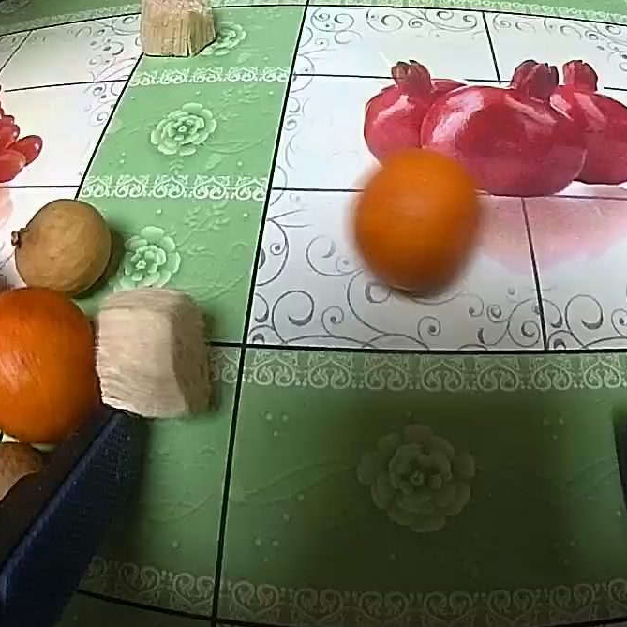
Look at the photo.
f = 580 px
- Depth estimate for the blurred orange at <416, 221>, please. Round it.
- 11 centimetres.
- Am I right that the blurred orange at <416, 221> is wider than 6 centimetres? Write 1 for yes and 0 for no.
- 0
